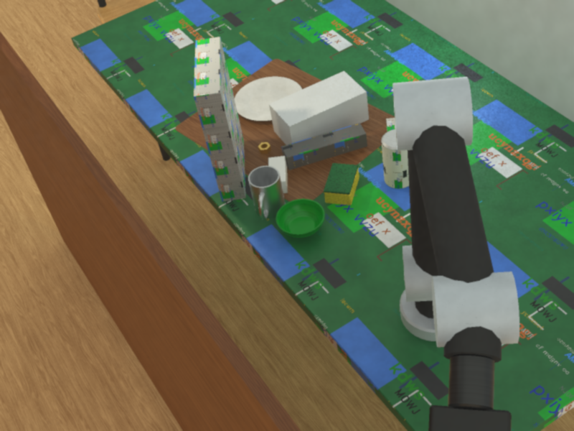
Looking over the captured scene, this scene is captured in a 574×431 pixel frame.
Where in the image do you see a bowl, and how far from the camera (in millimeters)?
[300, 218], 1833 millimeters

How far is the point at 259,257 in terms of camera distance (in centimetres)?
179.8

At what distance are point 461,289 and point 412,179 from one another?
0.24m

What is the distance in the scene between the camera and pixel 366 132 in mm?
2004

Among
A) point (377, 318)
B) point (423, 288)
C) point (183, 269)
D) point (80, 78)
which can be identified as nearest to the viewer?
point (423, 288)

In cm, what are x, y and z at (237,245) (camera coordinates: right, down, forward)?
(-16.4, 9.8, 278.2)

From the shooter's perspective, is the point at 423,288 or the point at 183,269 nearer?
the point at 423,288

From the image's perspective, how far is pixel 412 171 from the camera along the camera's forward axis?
1.34 meters

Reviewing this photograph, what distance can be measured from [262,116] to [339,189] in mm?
363

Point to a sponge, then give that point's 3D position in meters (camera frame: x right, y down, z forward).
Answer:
(341,184), at (0.119, -0.068, 1.837)

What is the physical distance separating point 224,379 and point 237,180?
0.76 meters

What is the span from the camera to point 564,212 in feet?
5.72

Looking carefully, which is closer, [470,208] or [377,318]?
[470,208]

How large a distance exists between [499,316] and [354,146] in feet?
2.83

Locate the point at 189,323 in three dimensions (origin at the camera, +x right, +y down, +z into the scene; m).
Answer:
(-0.139, 0.154, 1.209)

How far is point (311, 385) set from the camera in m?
2.37

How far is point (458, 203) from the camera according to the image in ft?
3.97

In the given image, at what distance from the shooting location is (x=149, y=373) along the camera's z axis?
2.37 meters

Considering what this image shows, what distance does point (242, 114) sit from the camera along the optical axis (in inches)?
82.43
